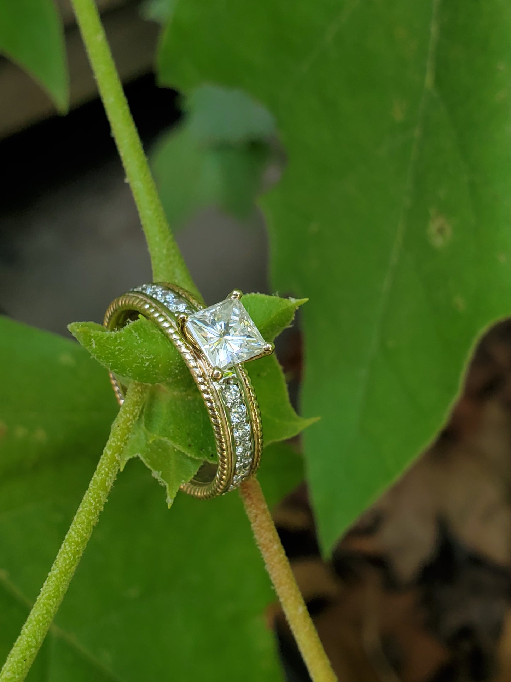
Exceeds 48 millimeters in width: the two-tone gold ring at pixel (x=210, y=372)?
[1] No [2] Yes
1

